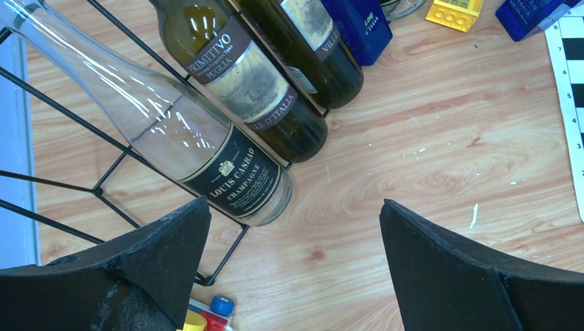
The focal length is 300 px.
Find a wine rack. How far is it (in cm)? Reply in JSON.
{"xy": [203, 281], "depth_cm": 35.9}
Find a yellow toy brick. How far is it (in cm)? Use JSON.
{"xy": [456, 16], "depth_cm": 42.0}
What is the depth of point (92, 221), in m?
0.388
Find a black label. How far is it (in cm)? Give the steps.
Location: (236, 179)
Edges: (213, 203), (260, 149)
Size in the image = sqrt((260 - 213)^2 + (203 - 149)^2) = 72 px
Physical size: about 7.2 cm
Distance from the camera = focal length * physical size / size in the image = 300 * 7.2 / 72 = 30.0 cm
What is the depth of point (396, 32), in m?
0.443
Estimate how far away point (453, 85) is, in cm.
42.3
